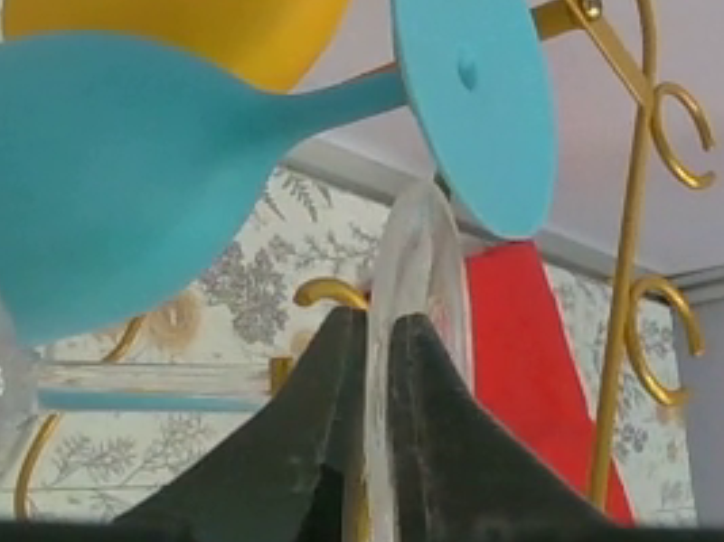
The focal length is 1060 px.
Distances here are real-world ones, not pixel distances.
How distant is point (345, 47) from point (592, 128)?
0.211 meters

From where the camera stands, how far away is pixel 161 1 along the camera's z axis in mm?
293

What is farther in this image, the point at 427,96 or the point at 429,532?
the point at 427,96

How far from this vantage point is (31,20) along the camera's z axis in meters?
0.312

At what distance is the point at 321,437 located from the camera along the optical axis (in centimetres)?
9.6

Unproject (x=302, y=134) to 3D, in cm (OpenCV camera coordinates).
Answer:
(-1.4, -3.2, 24.3)

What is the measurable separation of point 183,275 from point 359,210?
1.535 feet

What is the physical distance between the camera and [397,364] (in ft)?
0.390

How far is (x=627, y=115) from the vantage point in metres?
0.693

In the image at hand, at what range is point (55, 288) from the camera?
0.248 metres

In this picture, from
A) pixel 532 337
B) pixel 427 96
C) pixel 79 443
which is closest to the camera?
pixel 427 96

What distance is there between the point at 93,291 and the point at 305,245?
1.403 feet

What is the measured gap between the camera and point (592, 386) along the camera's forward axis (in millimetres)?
907

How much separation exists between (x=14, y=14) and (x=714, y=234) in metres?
0.782

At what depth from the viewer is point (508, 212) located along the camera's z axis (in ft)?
0.710

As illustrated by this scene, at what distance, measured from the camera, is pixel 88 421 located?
1.746 feet

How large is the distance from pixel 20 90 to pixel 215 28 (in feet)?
0.208

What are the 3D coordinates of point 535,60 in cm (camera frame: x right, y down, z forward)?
(4.1, -5.0, 24.5)

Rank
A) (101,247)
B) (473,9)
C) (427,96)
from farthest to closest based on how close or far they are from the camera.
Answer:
1. (101,247)
2. (473,9)
3. (427,96)

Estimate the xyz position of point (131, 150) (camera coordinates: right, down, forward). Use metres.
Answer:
(-0.052, -0.028, 0.241)

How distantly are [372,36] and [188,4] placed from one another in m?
0.291

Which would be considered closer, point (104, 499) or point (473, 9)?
point (473, 9)

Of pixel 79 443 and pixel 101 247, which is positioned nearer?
pixel 101 247
